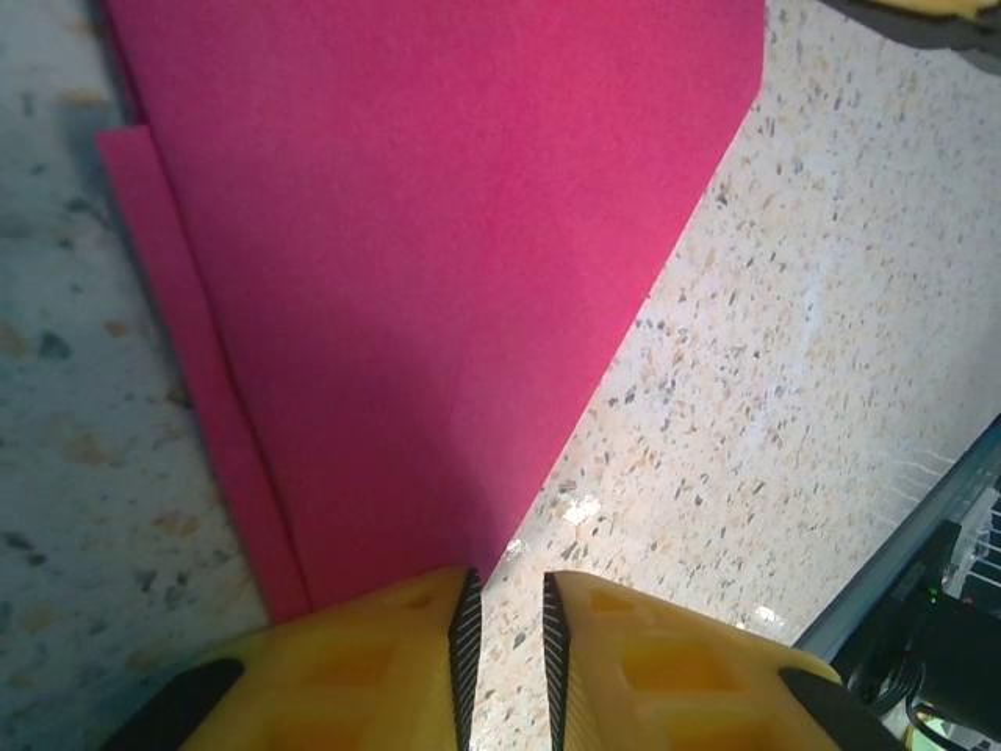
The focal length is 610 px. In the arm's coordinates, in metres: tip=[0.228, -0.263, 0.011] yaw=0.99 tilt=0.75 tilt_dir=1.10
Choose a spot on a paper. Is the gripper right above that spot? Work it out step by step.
Paper: pixel (440, 235)
Where the gripper would land: (487, 581)
Offset right in the picture: about -0.006 m
Offset up in the picture: about 0.055 m
Picture right, in the arm's axes = (cos(yaw), sin(yaw)) = (cos(0.99), sin(0.99)) = (0.549, 0.836)
Picture up, in the arm's axes = (-sin(yaw), cos(yaw)) = (-0.836, 0.549)
Move = offset right * picture right + offset up * picture up = -0.006 * (0.549, 0.836) + 0.055 * (-0.836, 0.549) = (-0.049, 0.025) m
Goal = tip + move = (0.228, -0.263) + (-0.049, 0.025) = (0.179, -0.238) m
Length of the move = sqrt((-0.049)^2 + 0.025^2) = 0.055 m
Lined up (within 0.02 m)? 0.055 >= 0.02, so no
